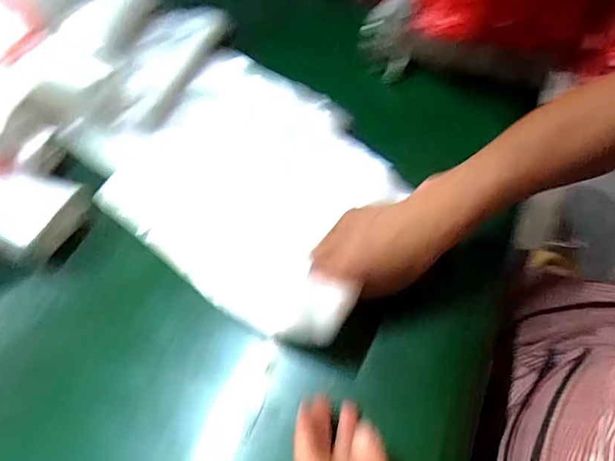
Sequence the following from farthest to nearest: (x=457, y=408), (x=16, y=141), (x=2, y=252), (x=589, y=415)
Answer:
(x=16, y=141)
(x=2, y=252)
(x=457, y=408)
(x=589, y=415)

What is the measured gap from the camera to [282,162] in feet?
1.658

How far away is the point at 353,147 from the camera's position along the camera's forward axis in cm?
48.5

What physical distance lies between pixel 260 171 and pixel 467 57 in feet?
0.831

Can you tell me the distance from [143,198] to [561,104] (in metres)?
0.400

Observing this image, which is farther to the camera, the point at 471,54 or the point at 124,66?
the point at 124,66

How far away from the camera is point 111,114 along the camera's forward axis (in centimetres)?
55.6

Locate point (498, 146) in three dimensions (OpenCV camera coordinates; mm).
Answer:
(148, -65, 352)

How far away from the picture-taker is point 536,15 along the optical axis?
408 mm

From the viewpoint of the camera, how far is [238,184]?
50.9 cm

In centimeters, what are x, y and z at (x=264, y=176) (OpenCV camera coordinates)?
(-4.4, -5.7, 50.7)

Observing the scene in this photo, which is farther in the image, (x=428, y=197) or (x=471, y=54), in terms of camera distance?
(x=471, y=54)

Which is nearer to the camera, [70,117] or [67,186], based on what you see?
[67,186]

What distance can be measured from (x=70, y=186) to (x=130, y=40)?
18.6 centimetres

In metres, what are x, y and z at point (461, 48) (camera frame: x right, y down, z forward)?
(0.161, -0.190, 0.478)

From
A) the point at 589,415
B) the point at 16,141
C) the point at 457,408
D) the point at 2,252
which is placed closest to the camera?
the point at 589,415

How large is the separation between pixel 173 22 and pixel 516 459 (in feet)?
1.946

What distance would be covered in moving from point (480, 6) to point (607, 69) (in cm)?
12.6

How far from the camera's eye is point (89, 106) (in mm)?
550

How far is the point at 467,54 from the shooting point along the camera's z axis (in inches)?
19.13

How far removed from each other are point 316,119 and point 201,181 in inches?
5.54

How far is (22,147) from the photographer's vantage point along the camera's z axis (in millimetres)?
517

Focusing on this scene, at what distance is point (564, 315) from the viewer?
46.7 cm
